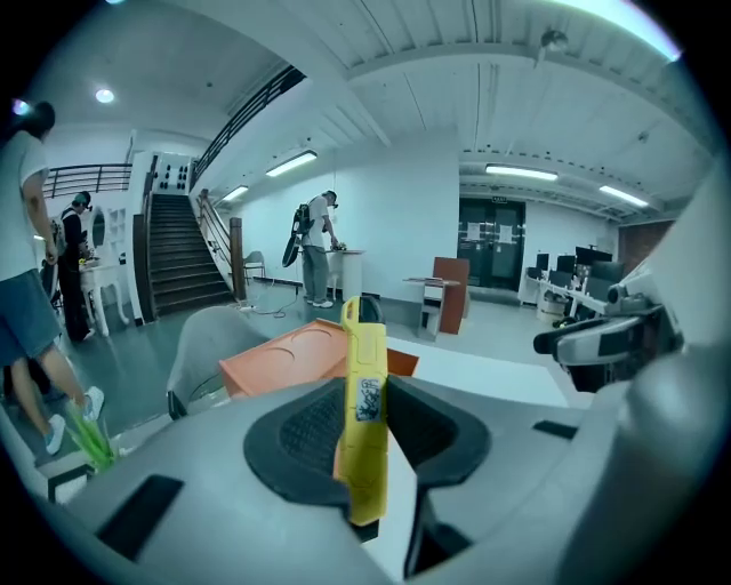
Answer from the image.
Query: What is the distance between the camera and point column 308, row 233, in centimetres? Return JSON.
Result: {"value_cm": 209}
Query: Quick sanity check: point column 374, row 286 more than 400 cm out from the camera? Return JSON.
Result: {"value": false}
Query: Estimate the true distance between point column 457, row 309 and point column 284, row 223. In centimetres, please. Return JSON.
Result: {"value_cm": 365}
Query: So how far away from us is point column 256, row 163 in this picture, in centimetres? Return JSON.
Result: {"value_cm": 266}
